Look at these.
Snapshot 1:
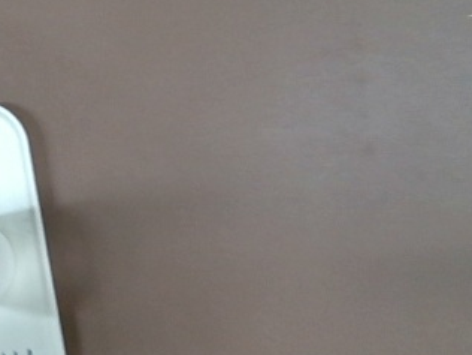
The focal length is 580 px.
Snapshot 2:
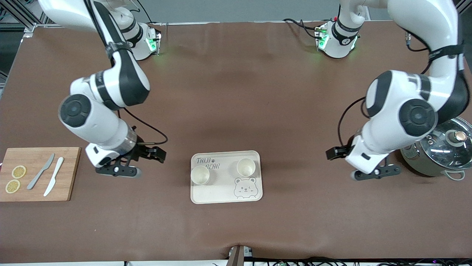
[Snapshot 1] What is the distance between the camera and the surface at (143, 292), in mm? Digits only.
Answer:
394
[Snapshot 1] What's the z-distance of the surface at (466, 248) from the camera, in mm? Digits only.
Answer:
405
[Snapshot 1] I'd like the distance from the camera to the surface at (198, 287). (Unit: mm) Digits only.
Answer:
396
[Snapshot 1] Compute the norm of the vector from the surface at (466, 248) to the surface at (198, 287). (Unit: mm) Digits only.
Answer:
179
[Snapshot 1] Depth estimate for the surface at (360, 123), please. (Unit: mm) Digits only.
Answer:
400
